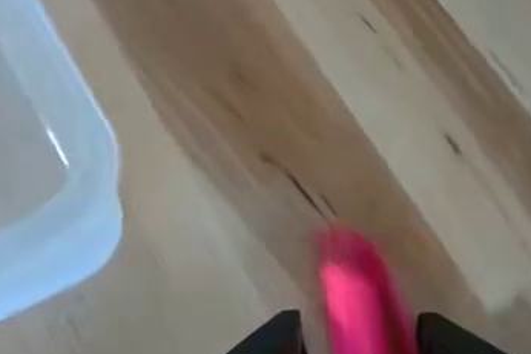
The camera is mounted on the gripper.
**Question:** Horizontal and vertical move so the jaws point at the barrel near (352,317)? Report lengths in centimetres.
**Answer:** Left 0cm / up 1cm

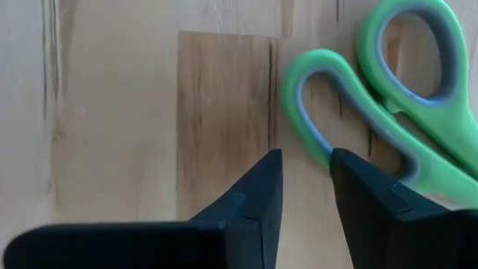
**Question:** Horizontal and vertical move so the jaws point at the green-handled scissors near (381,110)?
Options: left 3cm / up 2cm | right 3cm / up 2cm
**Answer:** right 3cm / up 2cm

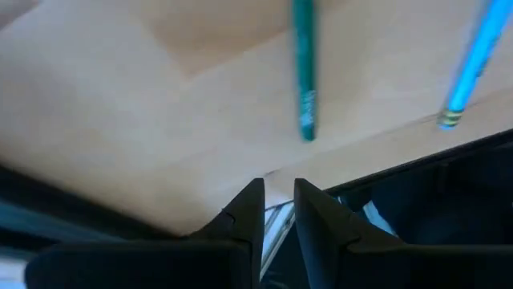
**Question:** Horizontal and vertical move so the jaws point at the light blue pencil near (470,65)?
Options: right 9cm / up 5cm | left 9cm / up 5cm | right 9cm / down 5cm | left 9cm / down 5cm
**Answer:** right 9cm / up 5cm

